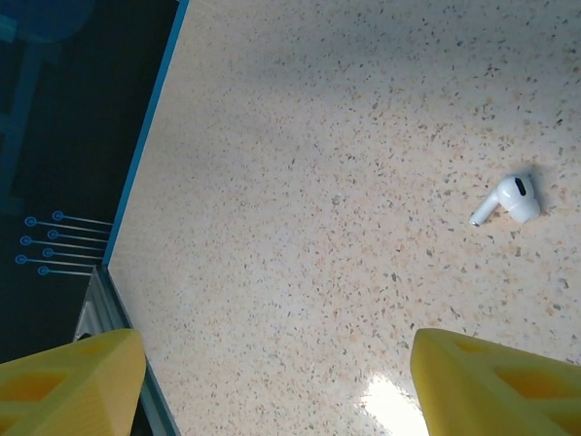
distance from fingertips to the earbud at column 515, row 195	14.2 centimetres
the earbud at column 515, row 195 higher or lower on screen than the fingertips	higher
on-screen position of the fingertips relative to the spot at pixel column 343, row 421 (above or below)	above
